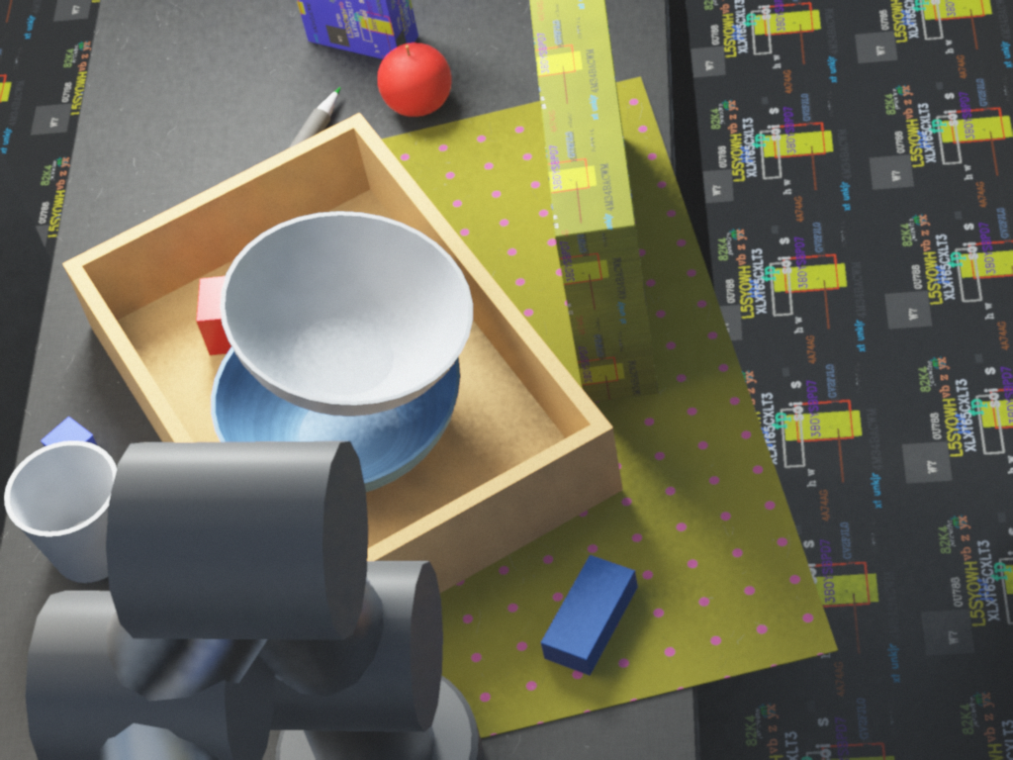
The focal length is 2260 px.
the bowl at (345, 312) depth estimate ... 1.67 m
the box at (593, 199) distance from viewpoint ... 1.54 m
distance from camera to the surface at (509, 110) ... 1.87 m
